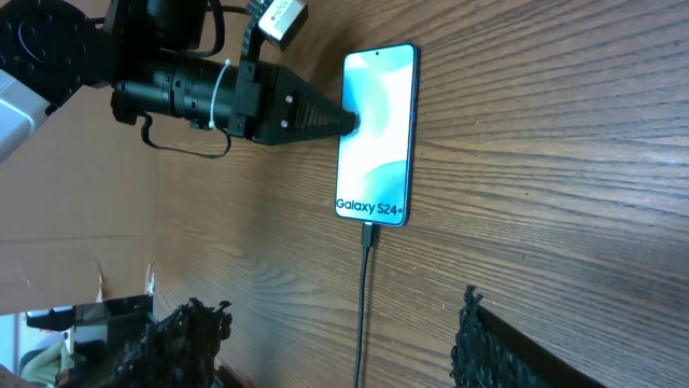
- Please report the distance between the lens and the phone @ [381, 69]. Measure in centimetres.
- Around 31.8 centimetres
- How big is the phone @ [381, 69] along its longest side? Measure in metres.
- Around 0.160 metres
